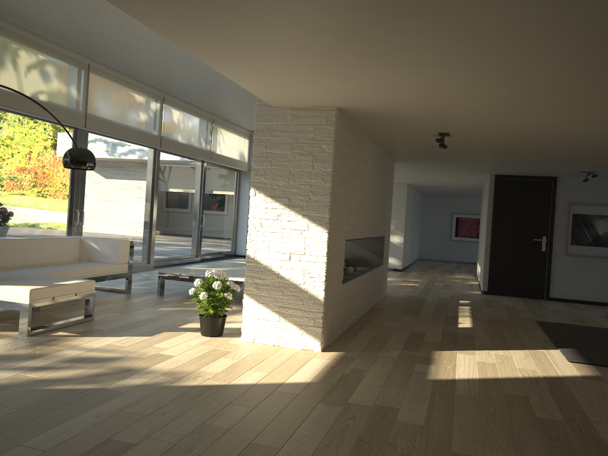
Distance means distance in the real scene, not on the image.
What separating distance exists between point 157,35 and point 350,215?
3202 millimetres

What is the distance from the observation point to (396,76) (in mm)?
3196

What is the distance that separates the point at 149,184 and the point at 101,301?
11.5 feet

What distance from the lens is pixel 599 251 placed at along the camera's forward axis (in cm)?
809

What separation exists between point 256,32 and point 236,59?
1.66ft

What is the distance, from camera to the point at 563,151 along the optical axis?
567cm

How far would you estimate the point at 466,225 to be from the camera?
51.1 feet

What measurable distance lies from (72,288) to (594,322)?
595 cm

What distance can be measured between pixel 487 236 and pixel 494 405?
5.75 metres

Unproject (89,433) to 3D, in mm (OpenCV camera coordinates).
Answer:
(-993, 983, 2443)

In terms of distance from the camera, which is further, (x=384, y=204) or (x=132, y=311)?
(x=384, y=204)

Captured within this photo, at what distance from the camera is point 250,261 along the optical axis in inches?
172

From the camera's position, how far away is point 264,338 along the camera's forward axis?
4.33 m

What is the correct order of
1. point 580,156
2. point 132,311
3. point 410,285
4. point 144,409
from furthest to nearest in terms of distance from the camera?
point 410,285, point 580,156, point 132,311, point 144,409

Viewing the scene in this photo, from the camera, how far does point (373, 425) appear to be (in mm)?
2753

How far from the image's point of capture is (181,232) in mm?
10204

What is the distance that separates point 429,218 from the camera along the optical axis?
625 inches

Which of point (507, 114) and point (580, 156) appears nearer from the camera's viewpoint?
point (507, 114)

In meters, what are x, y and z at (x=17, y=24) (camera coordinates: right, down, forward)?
(-3.27, -2.24, 6.01)

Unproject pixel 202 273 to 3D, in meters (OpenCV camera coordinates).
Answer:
(-1.23, 0.63, 6.40)

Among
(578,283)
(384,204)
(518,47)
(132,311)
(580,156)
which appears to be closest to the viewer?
(518,47)

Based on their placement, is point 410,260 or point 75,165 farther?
point 410,260

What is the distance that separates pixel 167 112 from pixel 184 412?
7.24 meters
